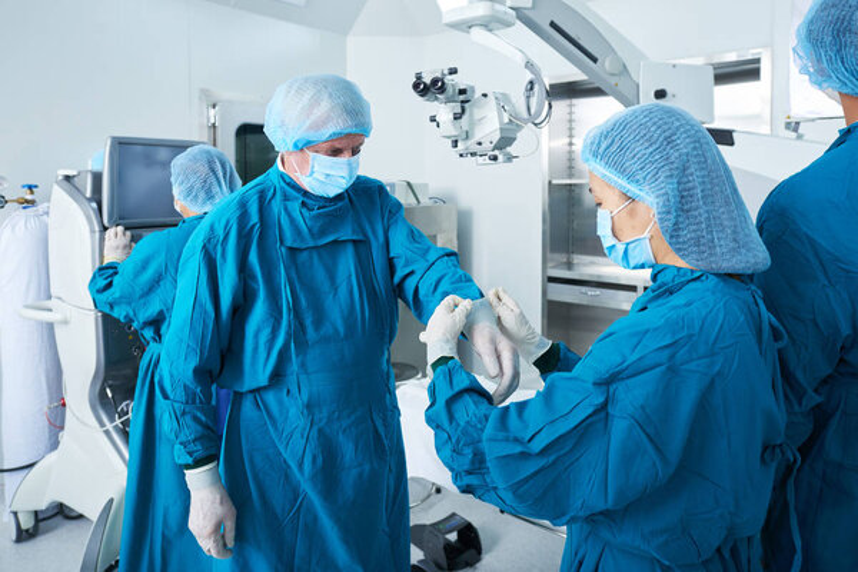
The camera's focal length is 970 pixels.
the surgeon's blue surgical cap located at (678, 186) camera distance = 135 cm
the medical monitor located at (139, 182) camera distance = 260 cm
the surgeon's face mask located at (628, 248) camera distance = 145 cm
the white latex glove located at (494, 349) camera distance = 159 cm
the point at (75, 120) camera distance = 331 cm
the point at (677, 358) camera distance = 129 cm
